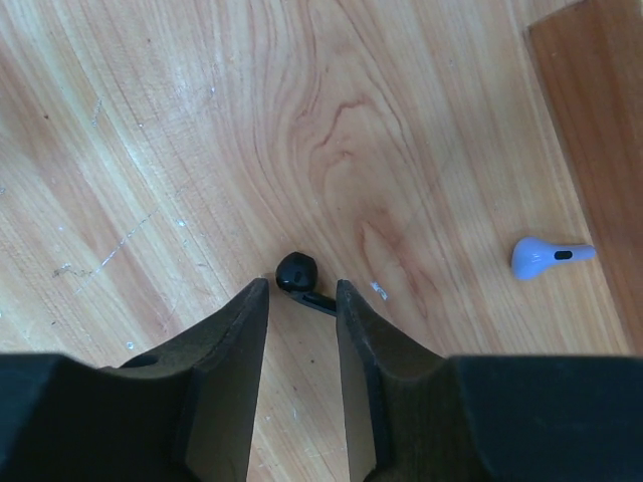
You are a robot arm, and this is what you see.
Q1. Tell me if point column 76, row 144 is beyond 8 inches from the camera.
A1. No

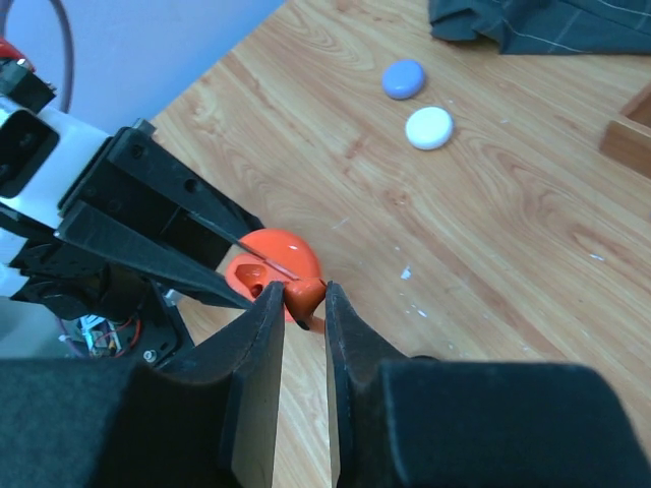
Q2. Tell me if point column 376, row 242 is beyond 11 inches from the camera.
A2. Yes

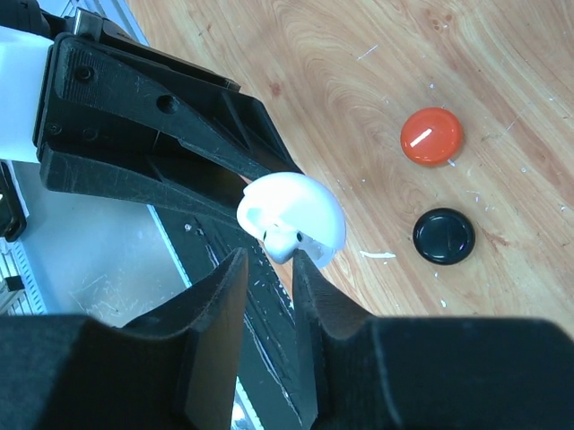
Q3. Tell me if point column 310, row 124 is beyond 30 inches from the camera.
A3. No

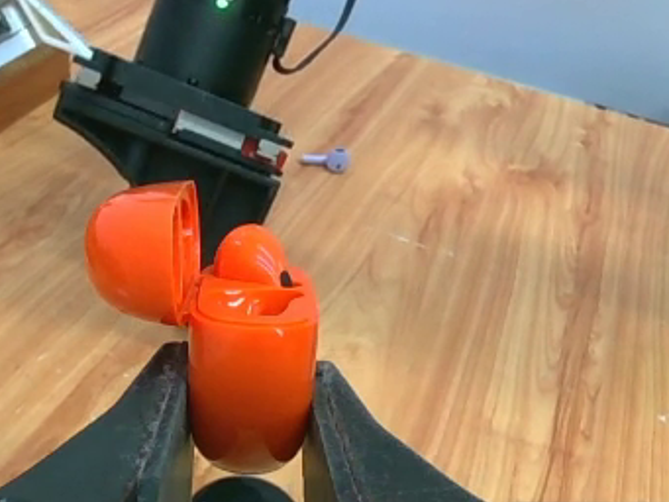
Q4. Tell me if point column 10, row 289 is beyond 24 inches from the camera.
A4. No

